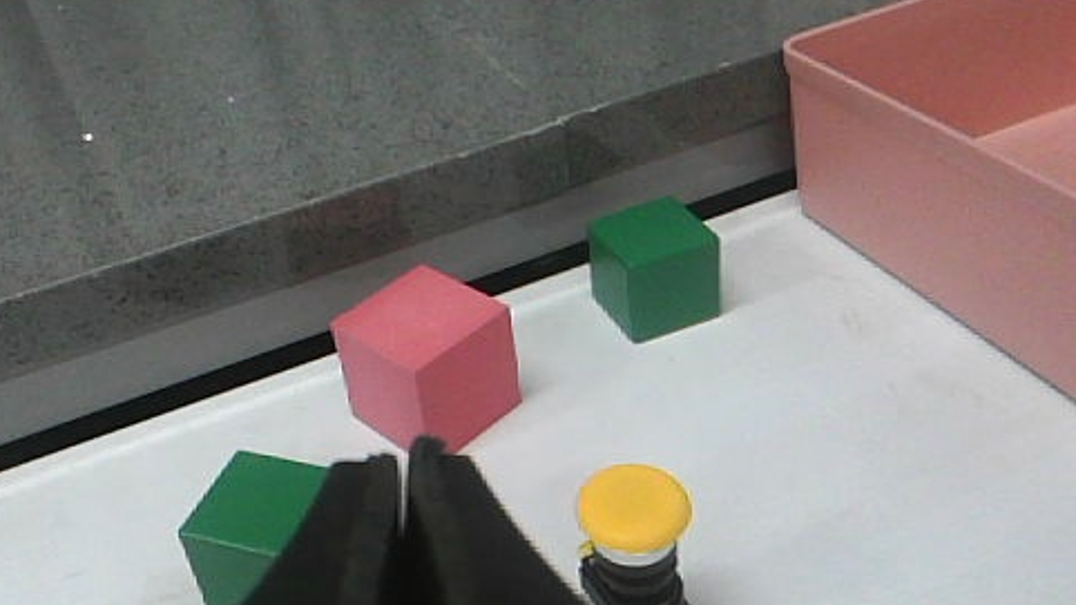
Input: If the pink cube near (x=425, y=347) were pushed directly away from the yellow cap near (x=632, y=505), would it move to the right or left in the image?
(a) left
(b) right
Output: a
Input: If objects are stored in an array ordered by image column, with index 0 at the left, which gets the last index: the pink cube near (x=425, y=347) or the yellow cap near (x=632, y=505)?
(a) the yellow cap
(b) the pink cube
Output: a
Input: Is the pink plastic box near (x=956, y=103) farther from the left or right edge of the photo?
(a) left
(b) right
Output: a
